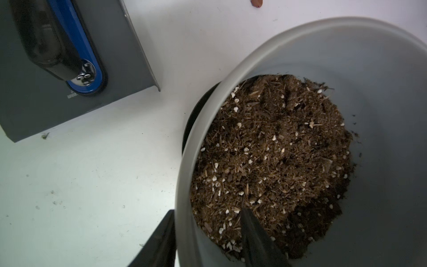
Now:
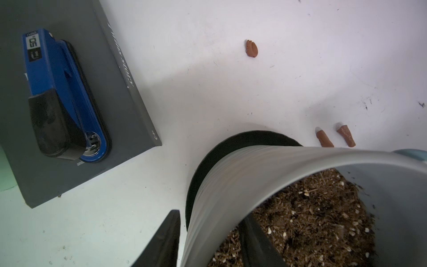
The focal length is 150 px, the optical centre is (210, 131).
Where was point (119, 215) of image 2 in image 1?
[113, 161]
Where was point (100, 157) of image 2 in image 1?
[95, 89]
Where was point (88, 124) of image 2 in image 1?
[80, 50]
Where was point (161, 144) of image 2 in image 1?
[159, 89]
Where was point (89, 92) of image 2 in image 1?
[79, 14]
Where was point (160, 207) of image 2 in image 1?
[158, 155]
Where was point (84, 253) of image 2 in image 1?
[76, 198]
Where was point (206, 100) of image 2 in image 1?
[208, 47]
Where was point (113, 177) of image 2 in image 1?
[107, 122]
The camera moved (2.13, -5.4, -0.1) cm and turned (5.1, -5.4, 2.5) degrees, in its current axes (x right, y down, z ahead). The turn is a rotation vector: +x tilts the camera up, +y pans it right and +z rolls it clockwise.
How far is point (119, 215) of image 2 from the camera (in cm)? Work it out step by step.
Same point in image 1: (113, 161)
Lens distortion: small, but non-square pixels can throw off triangulation
Depth by eye ≈ 23.1 cm
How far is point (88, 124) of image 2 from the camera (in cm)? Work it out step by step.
Same point in image 1: (80, 50)
Lens distortion: small, but non-square pixels can throw off triangulation
Depth by eye ≈ 18.6 cm
